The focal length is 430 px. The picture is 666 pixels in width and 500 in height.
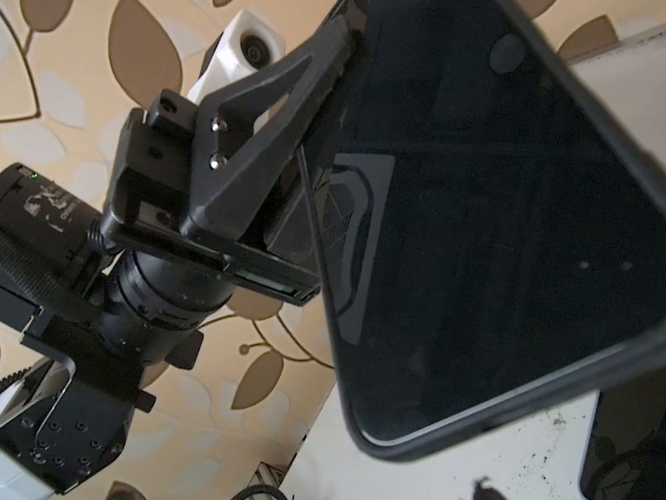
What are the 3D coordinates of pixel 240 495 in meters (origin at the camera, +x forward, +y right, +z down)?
(0.480, -0.107, 0.266)

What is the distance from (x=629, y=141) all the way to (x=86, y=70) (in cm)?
66.3

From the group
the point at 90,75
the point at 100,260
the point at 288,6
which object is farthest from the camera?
the point at 288,6

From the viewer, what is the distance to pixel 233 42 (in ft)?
0.75

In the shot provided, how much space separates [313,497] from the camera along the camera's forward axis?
565 millimetres

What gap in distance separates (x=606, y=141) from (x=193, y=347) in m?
0.24

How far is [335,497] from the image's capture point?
1.752 ft

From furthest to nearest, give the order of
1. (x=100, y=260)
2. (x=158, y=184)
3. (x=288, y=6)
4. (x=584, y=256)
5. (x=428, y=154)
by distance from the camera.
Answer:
(x=288, y=6), (x=100, y=260), (x=158, y=184), (x=428, y=154), (x=584, y=256)

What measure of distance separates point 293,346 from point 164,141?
57.5 cm

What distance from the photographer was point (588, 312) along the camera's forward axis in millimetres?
70

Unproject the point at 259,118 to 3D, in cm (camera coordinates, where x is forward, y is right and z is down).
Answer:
(18.8, -3.2, -5.3)

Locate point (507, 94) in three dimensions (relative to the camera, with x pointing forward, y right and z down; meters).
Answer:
(0.095, 0.036, -0.030)

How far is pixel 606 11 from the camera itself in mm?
597

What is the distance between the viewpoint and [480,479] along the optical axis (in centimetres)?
40.3

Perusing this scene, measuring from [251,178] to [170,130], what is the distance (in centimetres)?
5.4

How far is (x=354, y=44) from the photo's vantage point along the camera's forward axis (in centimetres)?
14.9

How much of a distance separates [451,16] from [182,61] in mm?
602

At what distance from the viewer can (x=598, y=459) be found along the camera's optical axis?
13.09 inches

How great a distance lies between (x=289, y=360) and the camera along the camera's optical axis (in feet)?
2.36

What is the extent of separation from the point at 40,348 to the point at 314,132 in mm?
179

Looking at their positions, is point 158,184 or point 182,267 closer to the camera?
point 158,184

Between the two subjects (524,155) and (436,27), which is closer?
(524,155)

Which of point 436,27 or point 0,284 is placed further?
point 0,284
